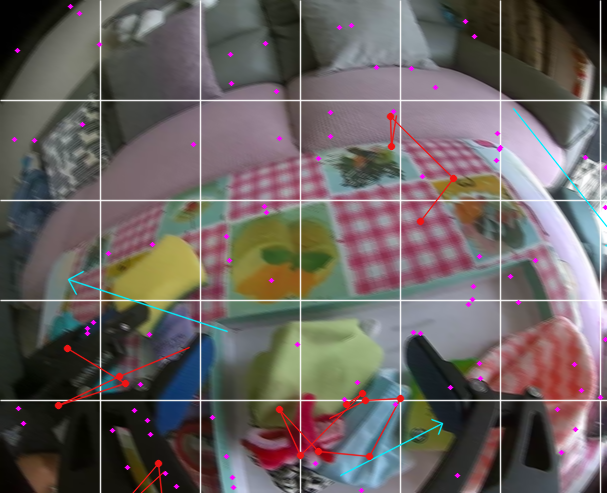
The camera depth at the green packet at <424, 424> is 11 centimeters.
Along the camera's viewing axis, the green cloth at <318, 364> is 13 centimeters out.
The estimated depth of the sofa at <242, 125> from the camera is 41 centimeters.
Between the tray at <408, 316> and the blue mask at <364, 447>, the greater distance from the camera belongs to the tray.
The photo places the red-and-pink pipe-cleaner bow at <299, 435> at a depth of 10 centimeters.
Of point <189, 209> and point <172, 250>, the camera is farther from point <189, 209>.
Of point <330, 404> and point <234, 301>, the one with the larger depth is point <234, 301>.
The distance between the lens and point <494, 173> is 23 centimeters.
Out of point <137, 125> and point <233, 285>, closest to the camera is point <233, 285>.
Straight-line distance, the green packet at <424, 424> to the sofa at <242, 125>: 54 centimeters.
